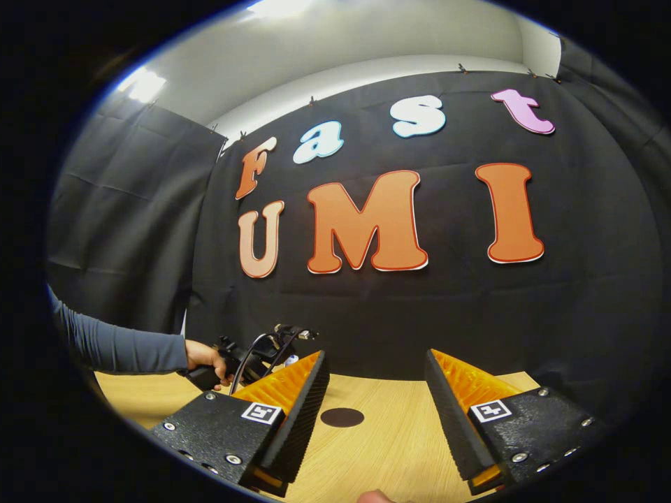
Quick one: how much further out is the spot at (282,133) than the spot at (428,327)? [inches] 17.4in.
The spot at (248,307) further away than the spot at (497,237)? Yep.
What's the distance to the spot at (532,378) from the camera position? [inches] 12.7in.
